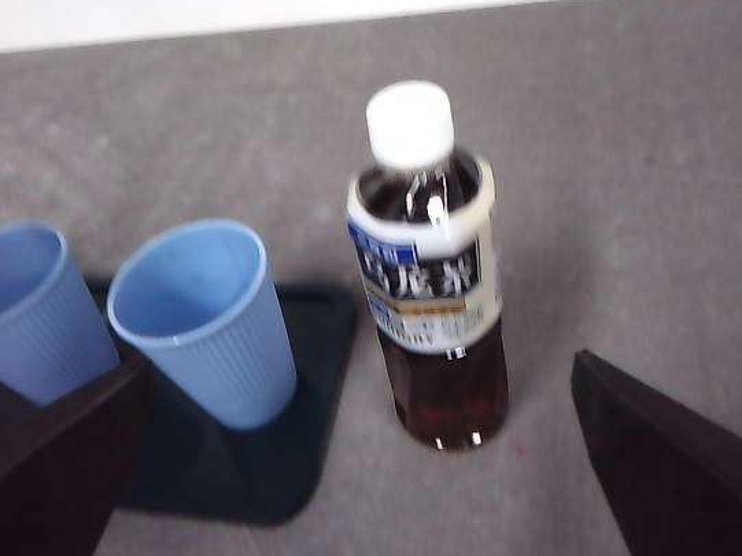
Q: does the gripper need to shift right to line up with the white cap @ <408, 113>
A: Yep.
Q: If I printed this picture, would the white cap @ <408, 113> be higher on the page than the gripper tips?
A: Yep.
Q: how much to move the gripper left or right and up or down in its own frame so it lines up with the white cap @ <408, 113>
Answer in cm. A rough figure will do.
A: The gripper should go 2 cm to the right and 3 cm up.
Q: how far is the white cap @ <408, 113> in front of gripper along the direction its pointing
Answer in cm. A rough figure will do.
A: About 11 cm, forward only.
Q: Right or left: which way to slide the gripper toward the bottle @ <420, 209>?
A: Going by the photo, right.
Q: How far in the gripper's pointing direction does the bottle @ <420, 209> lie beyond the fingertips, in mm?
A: The bottle @ <420, 209>: 104 mm.
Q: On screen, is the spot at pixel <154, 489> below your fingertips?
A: Yep.
